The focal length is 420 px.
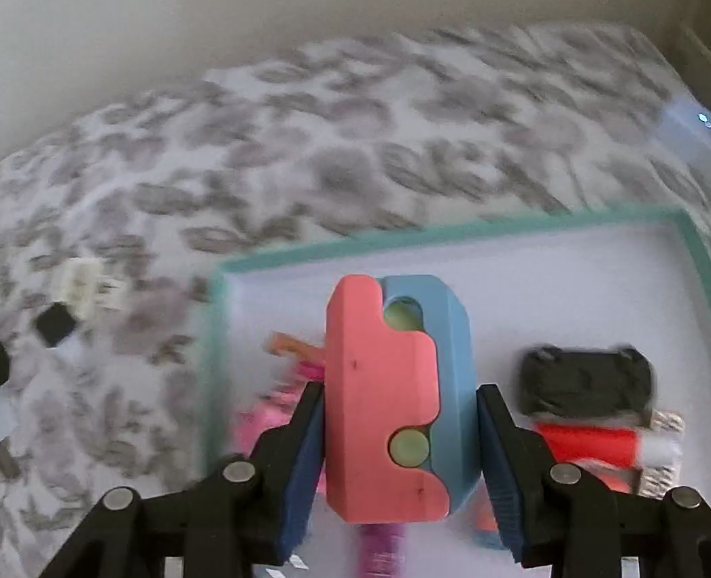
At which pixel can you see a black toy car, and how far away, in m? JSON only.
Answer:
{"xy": [591, 383], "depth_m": 0.174}

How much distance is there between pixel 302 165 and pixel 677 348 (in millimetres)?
282

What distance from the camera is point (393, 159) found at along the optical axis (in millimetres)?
284

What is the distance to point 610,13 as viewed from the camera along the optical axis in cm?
35.7

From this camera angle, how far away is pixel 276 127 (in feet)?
1.089

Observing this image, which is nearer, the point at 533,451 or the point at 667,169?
the point at 533,451

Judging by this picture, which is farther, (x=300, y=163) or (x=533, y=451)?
(x=300, y=163)

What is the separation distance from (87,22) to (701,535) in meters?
0.626

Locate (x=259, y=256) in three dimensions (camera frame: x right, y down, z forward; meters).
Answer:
(-0.056, -0.019, 0.239)

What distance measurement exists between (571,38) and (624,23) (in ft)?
0.440

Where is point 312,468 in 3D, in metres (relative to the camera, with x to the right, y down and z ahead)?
(-0.011, 0.043, 0.095)

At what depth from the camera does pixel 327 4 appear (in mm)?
381

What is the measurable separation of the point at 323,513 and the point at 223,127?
0.319 meters

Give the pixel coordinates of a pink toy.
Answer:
(268, 417)

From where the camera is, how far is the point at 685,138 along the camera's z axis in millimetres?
237

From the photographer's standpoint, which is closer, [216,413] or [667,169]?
[216,413]

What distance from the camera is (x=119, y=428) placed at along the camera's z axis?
24.1cm

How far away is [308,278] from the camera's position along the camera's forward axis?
0.256 metres

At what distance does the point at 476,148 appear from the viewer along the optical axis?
0.910 feet
